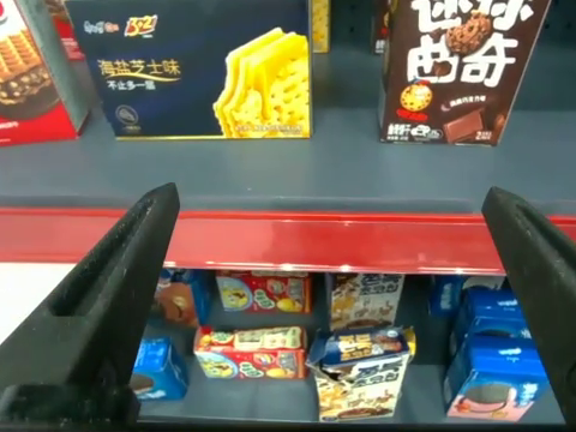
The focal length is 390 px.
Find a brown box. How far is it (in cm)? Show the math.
Position in the image: (461, 41)
Endpoints: (384, 69), (523, 72)
Size in pixels = sqrt((523 - 384)^2 + (72 - 69)^2) = 139 px
Real size ≈ 9.3 cm
Distance = focal length * real size / size in pixels = 390 * 9.3 / 139 = 26.1 cm
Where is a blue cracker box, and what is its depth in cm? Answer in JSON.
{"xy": [199, 61], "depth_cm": 27.4}
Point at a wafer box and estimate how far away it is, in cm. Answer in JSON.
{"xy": [0, 95], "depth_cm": 29.1}
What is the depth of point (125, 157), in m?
0.302
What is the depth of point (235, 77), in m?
0.281
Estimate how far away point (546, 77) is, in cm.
37.4
